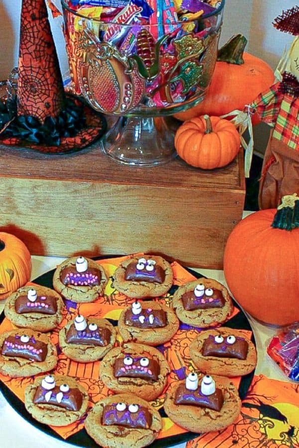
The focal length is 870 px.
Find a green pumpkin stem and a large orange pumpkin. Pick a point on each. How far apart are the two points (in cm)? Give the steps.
Green pumpkin stem: pixel (233, 50), depth ~ 139.0 cm
Large orange pumpkin: pixel (233, 84), depth ~ 137.0 cm
Difference across the image ~ 5.8 cm
Depth difference = 139.0 - 137.0 = 2.0 cm
Distance = sqrt(difference across the image**2 + depth difference**2) = sqrt(5.8**2 + 2.0**2) = 6.1 cm
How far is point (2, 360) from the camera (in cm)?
115.6
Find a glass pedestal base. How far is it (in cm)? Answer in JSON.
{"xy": [141, 140], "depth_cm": 132.4}
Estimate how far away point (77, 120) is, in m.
1.353
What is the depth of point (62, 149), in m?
1.316
